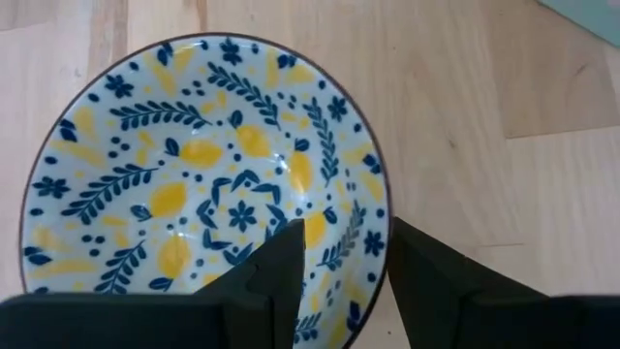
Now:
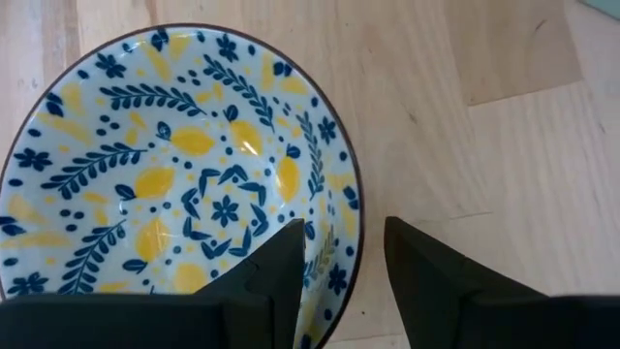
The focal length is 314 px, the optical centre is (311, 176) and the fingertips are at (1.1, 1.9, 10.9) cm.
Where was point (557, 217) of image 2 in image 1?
[589, 255]
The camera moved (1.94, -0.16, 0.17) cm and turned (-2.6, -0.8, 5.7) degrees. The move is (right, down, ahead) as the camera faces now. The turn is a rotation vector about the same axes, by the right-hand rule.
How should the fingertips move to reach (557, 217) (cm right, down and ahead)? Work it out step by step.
Same point in image 1: (589, 255)
Lens distortion: small
Corrected for the turn = (589, 255) rotated by (2.6, 0.8, -5.7) degrees = (600, 213)
Parallax in x = 600 − 557 = 43 px
Pixels from centre = 600 − 311 = 289 px
Depth = (focal length × move right − pixels from centre × move ahead) ÷ parallax = (314 × 1.94 − 289 × 0.17) ÷ 43 = (609.16 − 49.13) ÷ 43 = 560.03 ÷ 43 = 13.0 cm
Right of the camera = (x − centre x) × depth ÷ focal length = (557 − 311) × 13.0 ÷ 314 = 10.2 cm
Down from the camera = (y − centre y) × depth ÷ focal length = (217 − 176) × 13.0 ÷ 314 = 1.7 cm
Offset = (right, down, depth) − fingertips = (10.2, 1.7, 13.0) − (1.1, 1.9, 10.9) = (9.1, -0.2, 2.1) cm
Would closing now pinch that exact spot? no
